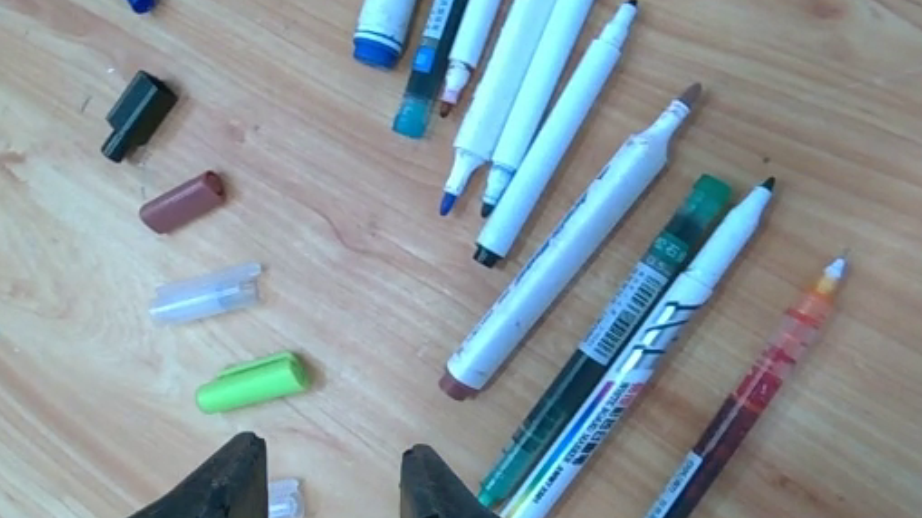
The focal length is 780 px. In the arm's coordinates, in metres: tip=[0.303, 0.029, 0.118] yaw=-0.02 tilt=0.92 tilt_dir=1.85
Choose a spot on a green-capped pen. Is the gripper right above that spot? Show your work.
Green-capped pen: at (698, 214)
Spot straight below the gripper: (465, 414)
Gap right in the image: about 0.068 m
Gap up in the image: about 0.057 m
Image right, in the arm's axes = (cos(yaw), sin(yaw)) = (cos(-0.02), sin(-0.02)) = (1.000, -0.020)
Image up, in the arm's axes = (-sin(yaw), cos(yaw)) = (0.020, 1.000)
Move = gap right * image right + gap up * image up = 0.068 * (1.000, -0.020) + 0.057 * (0.020, 1.000) = (0.069, 0.056) m
Goal = tip + move = (0.303, 0.029) + (0.069, 0.056) = (0.372, 0.085) m
Distance to move = sqrt(0.069^2 + 0.056^2) = 0.089 m
Lined up (within 0.02 m)? 0.089 >= 0.02, so no
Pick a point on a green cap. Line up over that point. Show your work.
Green cap: at (270, 377)
Spot straight below the gripper: (465, 414)
Gap right in the image: about -0.065 m
Gap up in the image: about 0.012 m
Image right, in the arm's axes = (cos(yaw), sin(yaw)) = (cos(-0.02), sin(-0.02)) = (1.000, -0.020)
Image up, in the arm's axes = (-sin(yaw), cos(yaw)) = (0.020, 1.000)
Move = gap right * image right + gap up * image up = -0.065 * (1.000, -0.020) + 0.012 * (0.020, 1.000) = (-0.065, 0.013) m
Goal = tip + move = (0.303, 0.029) + (-0.065, 0.013) = (0.238, 0.042) m
Distance to move = sqrt((-0.065)^2 + 0.013^2) = 0.066 m
Lined up before moving (within 0.02 m)? 0.066 >= 0.02, so no
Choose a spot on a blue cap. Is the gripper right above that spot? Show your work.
Blue cap: at (377, 55)
Spot straight below the gripper: (465, 414)
Gap right in the image: about -0.025 m
Gap up in the image: about 0.113 m
Image right, in the arm's axes = (cos(yaw), sin(yaw)) = (cos(-0.02), sin(-0.02)) = (1.000, -0.020)
Image up, in the arm's axes = (-sin(yaw), cos(yaw)) = (0.020, 1.000)
Move = gap right * image right + gap up * image up = -0.025 * (1.000, -0.020) + 0.113 * (0.020, 1.000) = (-0.023, 0.114) m
Goal = tip + move = (0.303, 0.029) + (-0.023, 0.114) = (0.280, 0.143) m
Distance to move = sqrt((-0.023)^2 + 0.114^2) = 0.116 m
Lined up (within 0.02 m)? 0.116 >= 0.02, so no
